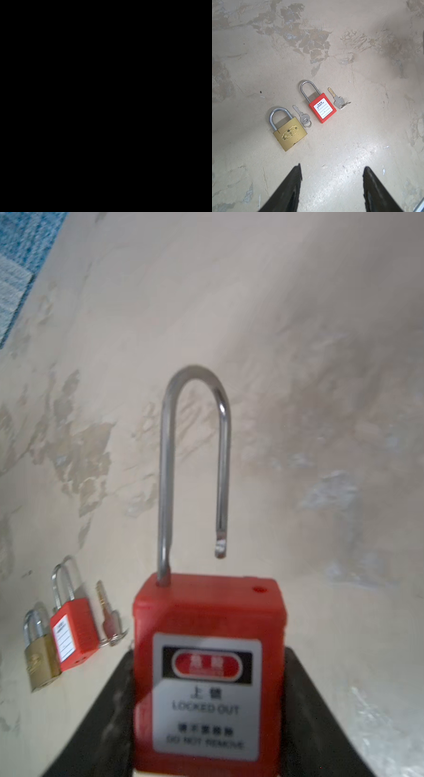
1. Can you tell me the distance from the gripper's fingers to the small red padlock at x=323, y=110?
Looks like 15.3 centimetres.
2. Looking down the gripper's axis, how far ahead of the tips is the brass padlock at x=289, y=134?
The brass padlock at x=289, y=134: 11.5 centimetres.
3. Check: the brass padlock at x=289, y=134 lies to the left of the end effector?
yep
